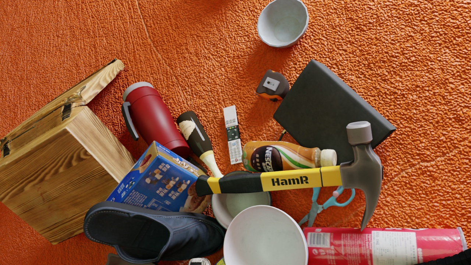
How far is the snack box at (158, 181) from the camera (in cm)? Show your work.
Edge pixels: (117, 185), (210, 202)
Actual size across the line of sight ~ 18.8 cm
Size in pixels = sqrt((210 - 117)**2 + (202 - 185)**2) = 95 px
Focal length ~ 340 px
Distance = focal length * actual size / size in pixels = 340 * 18.8 / 95 = 67.3 cm
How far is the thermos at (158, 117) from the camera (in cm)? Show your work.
Edge pixels: (142, 81), (184, 158)
Actual size across the line of sight ~ 19.4 cm
Size in pixels = sqrt((184 - 142)**2 + (158 - 81)**2) = 88 px
Distance = focal length * actual size / size in pixels = 340 * 19.4 / 88 = 75.0 cm
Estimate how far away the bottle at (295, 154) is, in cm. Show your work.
Edge pixels: (242, 156), (337, 156)
Actual size across the line of sight ~ 17.1 cm
Size in pixels = 337 - 242 = 95 px
Distance = focal length * actual size / size in pixels = 340 * 17.1 / 95 = 61.2 cm
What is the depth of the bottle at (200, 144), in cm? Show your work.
Edge pixels: (182, 113), (219, 177)
Actual size across the line of sight ~ 15.8 cm
Size in pixels = sqrt((219 - 182)**2 + (177 - 113)**2) = 74 px
Distance = focal length * actual size / size in pixels = 340 * 15.8 / 74 = 72.6 cm
